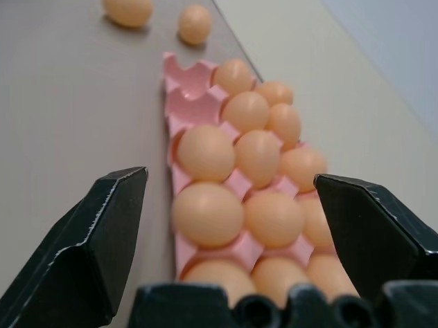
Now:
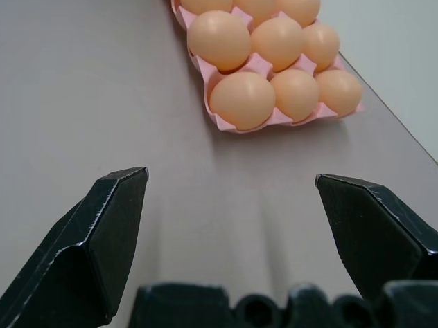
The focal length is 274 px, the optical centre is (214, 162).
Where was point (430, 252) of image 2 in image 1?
on the gripper
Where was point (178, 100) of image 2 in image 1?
[147, 264]
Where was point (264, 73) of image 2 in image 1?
[252, 258]
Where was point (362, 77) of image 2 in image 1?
hidden
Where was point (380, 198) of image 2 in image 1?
on the gripper
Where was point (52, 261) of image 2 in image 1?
on the gripper
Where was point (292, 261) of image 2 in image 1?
out of view
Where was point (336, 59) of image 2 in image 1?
hidden
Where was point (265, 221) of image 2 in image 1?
out of view
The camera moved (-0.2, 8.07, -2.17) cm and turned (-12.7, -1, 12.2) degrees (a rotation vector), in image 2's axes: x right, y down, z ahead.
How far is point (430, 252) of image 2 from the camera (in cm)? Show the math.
Match in image 1: it moves with the camera, so can't triangulate
Depth by eye ~ 5.7 cm
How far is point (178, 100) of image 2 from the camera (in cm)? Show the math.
Match in image 1: (147, 264)
Lens distortion: small
Without the rotation = (147, 264) rotated by (12.7, 1, -12.2) degrees = (171, 210)
Parallax in y = 210 - 100 = 110 px
Pixels from centre = 210 - 162 = 48 px
Depth = (focal length * move down - pixels from centre * move ahead) / parallax = (274 * 8.07 - 48 * (-2.17)) / 110 = (2211.18 - (-104.16)) / 110 = 2315.34 / 110 = 21.0 cm
